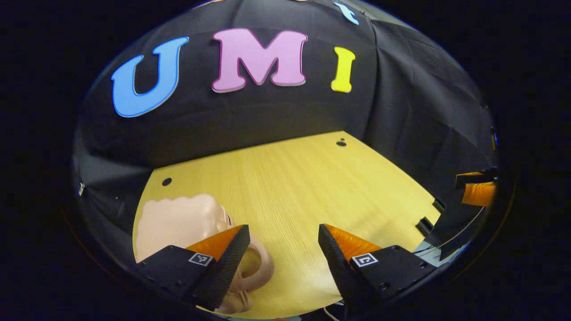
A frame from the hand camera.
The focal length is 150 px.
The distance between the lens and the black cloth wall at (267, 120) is 529 millimeters.
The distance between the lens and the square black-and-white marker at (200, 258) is 55 millimeters.
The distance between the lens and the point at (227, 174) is 424 millimeters.
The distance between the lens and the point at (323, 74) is 476 millimeters.
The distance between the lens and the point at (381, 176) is 420 millimeters.
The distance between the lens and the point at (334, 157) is 508 millimeters.
